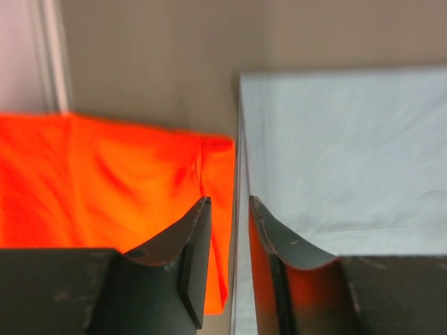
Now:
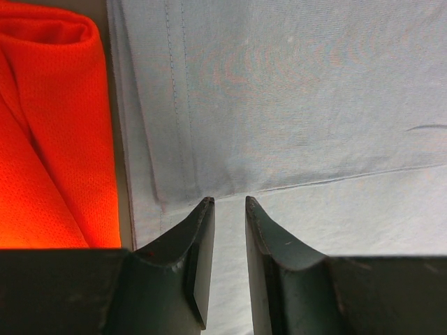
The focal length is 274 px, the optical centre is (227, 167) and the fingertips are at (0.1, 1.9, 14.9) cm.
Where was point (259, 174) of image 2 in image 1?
[315, 219]
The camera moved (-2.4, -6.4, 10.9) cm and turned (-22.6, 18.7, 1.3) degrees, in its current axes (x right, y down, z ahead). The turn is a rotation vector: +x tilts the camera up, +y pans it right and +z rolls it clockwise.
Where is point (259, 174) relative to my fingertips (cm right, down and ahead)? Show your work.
In image 1: (315, 219)
Lens distortion: small
With the camera's turn undone = (315, 219) rotated by (22.6, -18.7, -1.3) degrees = (222, 108)
Parallax in y = 108 - 174 = -66 px
Pixels from centre = 108 - 167 = -59 px
Depth = (focal length × move down - pixels from centre × move ahead) / parallax = (274 × (-6.4) - (-59) × 10.9) / (-66) = (-1753.6 - (-643.1)) / (-66) = -1110.5 / (-66) = 16.8 cm
Right of the camera = (x - centre x) × depth / focal length = (259 - 227) × 16.8 / 274 = 2.0 cm
Down from the camera = (y - centre y) × depth / focal length = (174 - 167) × 16.8 / 274 = 0.4 cm
Offset = (right, down, depth) - fingertips = (2.0, 0.4, 16.8) - (0.1, 1.9, 14.9) = (1.9, -1.5, 1.9) cm
If I closed now, would that point be between the fingertips? no
